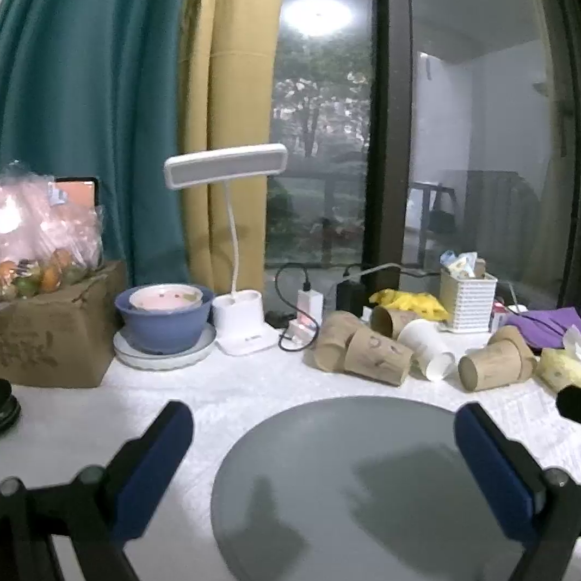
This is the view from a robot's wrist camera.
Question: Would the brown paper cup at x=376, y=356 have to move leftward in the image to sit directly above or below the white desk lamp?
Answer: Yes

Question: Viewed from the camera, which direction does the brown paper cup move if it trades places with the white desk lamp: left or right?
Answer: Left

